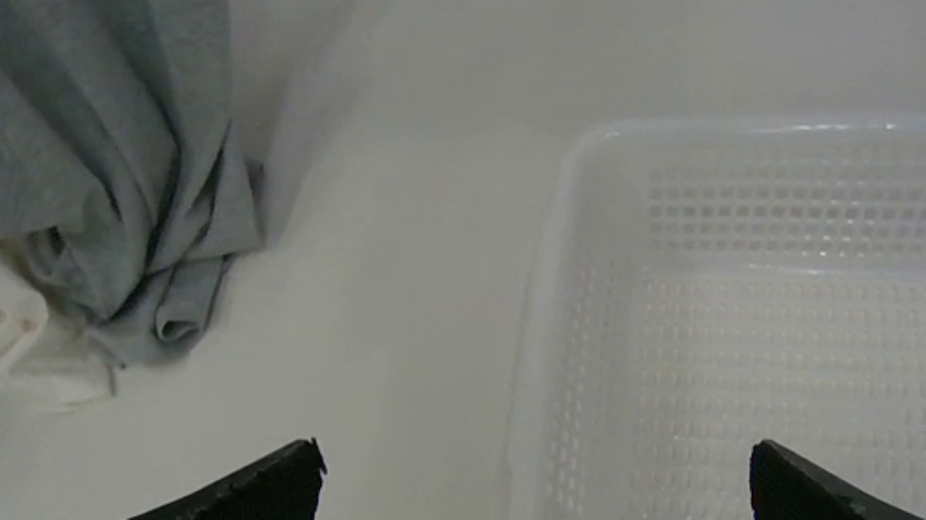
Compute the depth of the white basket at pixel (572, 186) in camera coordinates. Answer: 38.9 centimetres
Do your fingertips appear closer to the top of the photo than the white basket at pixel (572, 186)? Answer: no
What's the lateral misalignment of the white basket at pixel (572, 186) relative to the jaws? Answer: 1.8 centimetres to the right
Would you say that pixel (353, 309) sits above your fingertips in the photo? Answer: yes
